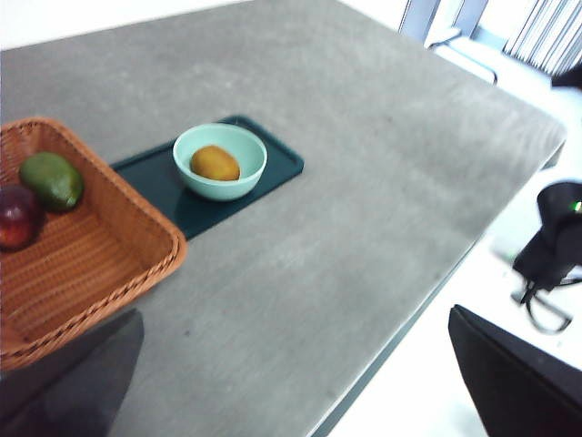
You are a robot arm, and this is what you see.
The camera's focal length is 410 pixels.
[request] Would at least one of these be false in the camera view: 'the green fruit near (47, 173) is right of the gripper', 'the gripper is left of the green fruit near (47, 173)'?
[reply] Yes.
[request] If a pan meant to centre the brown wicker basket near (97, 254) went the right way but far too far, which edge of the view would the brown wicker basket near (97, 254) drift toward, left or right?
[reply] Right.
